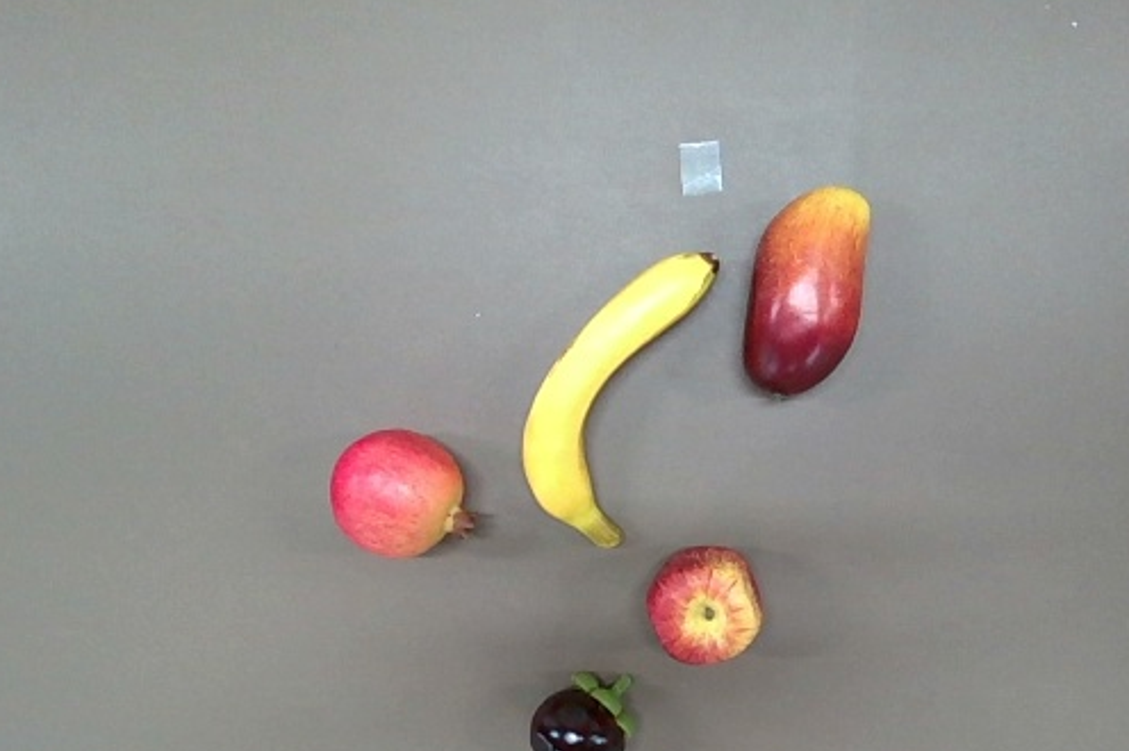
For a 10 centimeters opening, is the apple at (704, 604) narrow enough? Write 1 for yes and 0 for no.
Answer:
1
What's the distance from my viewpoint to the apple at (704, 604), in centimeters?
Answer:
51.9 centimeters
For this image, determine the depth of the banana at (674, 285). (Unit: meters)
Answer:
0.510 meters
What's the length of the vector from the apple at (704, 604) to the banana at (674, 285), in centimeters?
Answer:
18.6 centimeters
